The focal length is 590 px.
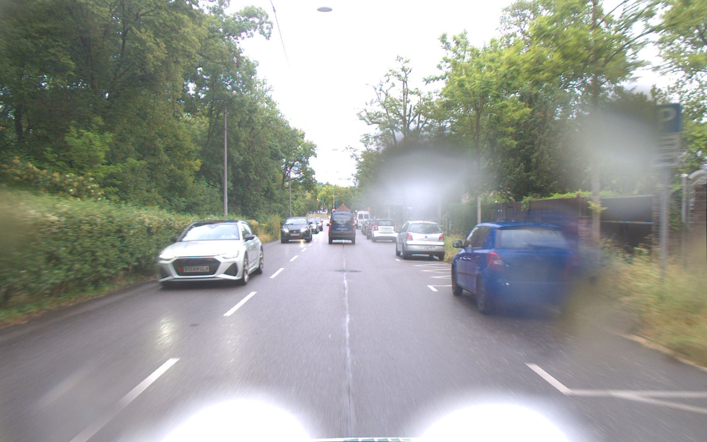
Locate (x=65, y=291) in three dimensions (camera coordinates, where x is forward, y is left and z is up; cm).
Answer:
(1138, 562, -135)

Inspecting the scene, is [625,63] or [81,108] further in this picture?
[81,108]

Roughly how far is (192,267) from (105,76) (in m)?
19.4

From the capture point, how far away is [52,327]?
8.67 meters

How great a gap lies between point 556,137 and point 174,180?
30375mm

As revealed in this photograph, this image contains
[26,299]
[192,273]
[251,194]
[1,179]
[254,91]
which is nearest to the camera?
[26,299]

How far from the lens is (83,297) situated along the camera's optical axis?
11601 mm

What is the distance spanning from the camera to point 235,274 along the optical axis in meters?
13.8

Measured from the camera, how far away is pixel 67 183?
22.9 m

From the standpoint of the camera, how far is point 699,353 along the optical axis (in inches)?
266

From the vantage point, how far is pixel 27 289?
9.54 meters

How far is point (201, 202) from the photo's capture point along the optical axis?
149ft

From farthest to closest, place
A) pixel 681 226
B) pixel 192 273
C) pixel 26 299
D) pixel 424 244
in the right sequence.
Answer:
pixel 424 244
pixel 681 226
pixel 192 273
pixel 26 299

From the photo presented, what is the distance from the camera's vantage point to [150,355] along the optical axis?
6.61 m

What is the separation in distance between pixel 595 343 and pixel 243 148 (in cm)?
6310

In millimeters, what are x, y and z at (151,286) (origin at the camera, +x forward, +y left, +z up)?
(13893, 4858, -1526)

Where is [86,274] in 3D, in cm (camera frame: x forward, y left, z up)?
(1173, 537, -107)

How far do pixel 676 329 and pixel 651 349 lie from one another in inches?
15.0

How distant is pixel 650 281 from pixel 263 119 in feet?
193

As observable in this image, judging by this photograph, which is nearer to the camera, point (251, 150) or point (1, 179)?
point (1, 179)

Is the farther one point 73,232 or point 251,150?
point 251,150

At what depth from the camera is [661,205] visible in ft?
51.4

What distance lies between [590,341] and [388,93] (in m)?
44.8
